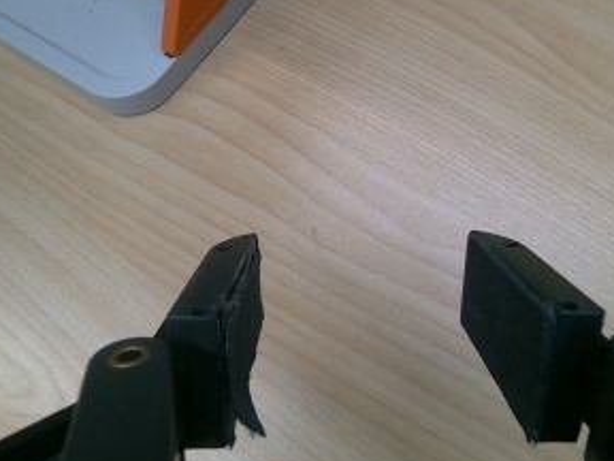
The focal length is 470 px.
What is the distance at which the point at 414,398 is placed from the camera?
0.155 m

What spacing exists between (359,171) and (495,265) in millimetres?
103

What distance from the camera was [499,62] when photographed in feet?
0.643

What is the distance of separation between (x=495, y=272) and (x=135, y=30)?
0.185m

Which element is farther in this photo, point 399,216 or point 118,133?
point 118,133

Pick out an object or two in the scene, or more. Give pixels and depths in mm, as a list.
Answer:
- orange post (192,9): 183 mm

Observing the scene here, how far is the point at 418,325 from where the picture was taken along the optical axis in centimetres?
16.3

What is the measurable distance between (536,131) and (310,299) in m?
0.114

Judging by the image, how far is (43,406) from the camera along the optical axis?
164mm

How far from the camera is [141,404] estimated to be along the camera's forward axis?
58 mm

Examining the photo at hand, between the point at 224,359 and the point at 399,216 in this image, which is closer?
the point at 224,359

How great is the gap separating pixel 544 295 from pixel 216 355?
0.172 feet

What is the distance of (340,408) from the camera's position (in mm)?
156

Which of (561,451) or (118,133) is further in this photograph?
(118,133)

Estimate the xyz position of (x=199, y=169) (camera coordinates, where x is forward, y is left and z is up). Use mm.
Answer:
(190, 43, 25)

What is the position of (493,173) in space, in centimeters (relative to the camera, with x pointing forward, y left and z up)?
(18.0, -7.4, 2.2)

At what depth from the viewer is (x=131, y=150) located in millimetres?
195

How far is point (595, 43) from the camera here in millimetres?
195
